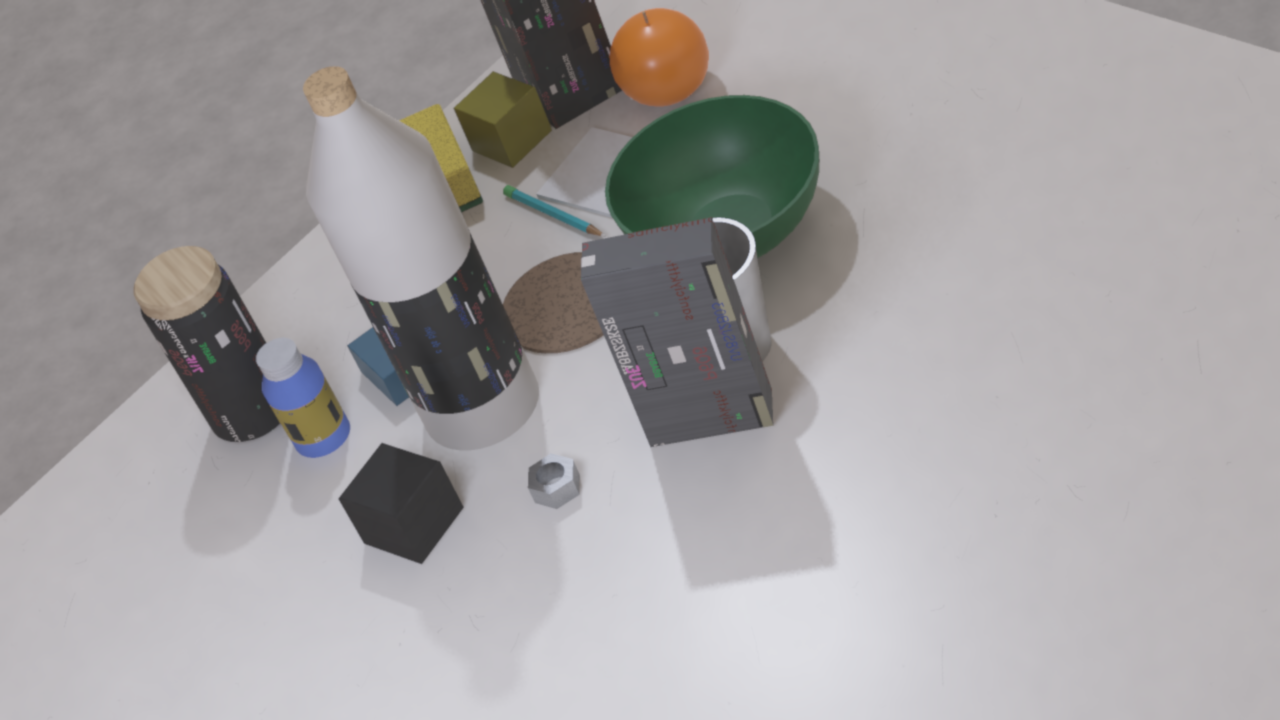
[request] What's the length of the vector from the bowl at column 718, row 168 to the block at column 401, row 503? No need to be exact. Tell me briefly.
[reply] Straight line: 38cm.
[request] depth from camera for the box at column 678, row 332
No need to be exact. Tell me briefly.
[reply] Roughly 151cm.
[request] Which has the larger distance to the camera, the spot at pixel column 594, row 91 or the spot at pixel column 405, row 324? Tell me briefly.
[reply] The spot at pixel column 594, row 91, I'd say.
